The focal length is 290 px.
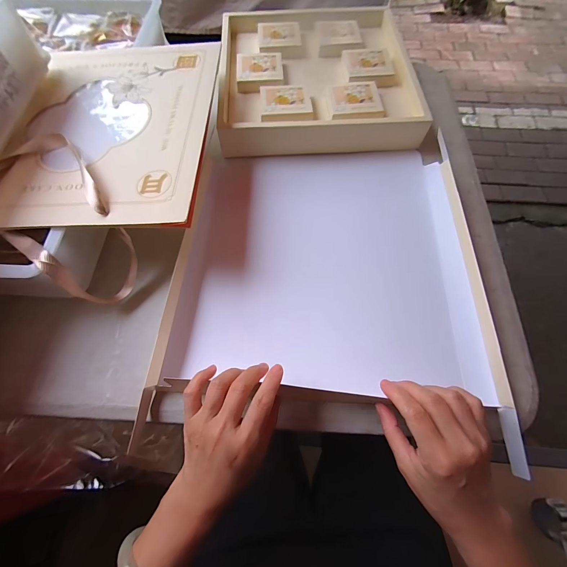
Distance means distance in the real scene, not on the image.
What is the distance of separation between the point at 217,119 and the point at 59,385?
0.447 meters

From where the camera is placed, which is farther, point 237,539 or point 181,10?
point 181,10

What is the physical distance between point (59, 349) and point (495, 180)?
1.839 meters

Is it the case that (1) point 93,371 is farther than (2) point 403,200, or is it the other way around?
(2) point 403,200

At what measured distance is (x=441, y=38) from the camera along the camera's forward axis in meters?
2.084

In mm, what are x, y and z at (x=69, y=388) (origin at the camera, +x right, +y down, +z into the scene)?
(-268, 131, 359)

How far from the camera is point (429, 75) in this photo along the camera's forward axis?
60.4 centimetres

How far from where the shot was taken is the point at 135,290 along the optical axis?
1.352 feet

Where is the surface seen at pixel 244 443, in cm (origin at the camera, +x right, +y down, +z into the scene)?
(-3.4, 13.8, 24.6)

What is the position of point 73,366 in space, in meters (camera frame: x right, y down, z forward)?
(-0.274, 0.108, 0.374)

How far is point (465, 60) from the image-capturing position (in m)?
1.960

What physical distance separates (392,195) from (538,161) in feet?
5.464

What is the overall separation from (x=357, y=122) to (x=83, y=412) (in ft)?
1.916

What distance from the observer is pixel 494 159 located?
58.94 inches

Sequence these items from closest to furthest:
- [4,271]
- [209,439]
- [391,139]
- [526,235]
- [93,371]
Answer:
1. [209,439]
2. [4,271]
3. [93,371]
4. [391,139]
5. [526,235]

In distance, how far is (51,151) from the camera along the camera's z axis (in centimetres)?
39.4

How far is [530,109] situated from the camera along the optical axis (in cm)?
173.8

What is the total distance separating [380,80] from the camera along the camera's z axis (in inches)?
21.48

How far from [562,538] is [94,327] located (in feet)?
3.959

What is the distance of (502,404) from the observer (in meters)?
0.323

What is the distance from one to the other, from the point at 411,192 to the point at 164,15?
2068 millimetres

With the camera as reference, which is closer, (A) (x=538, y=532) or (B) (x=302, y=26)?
(B) (x=302, y=26)

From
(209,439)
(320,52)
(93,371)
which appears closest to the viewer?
(209,439)
